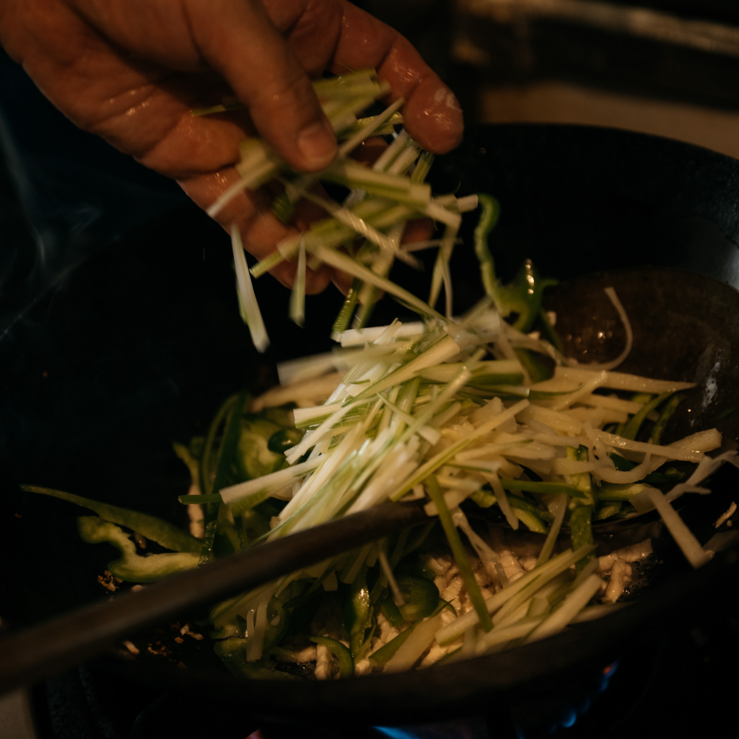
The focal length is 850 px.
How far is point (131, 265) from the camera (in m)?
0.335
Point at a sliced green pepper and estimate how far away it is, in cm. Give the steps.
Position in the image: (130, 520)
Edges: (22, 485), (201, 547)
Size in the image = √((201 − 22)² + (547 − 485)²) = 189 px
True size ≈ 7.0 cm
Distance from the camera = focal length × true size ÷ size in the image = 850 × 7.0 ÷ 189 = 31.5 cm
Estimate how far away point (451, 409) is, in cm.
29.3
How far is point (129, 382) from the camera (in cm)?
33.6
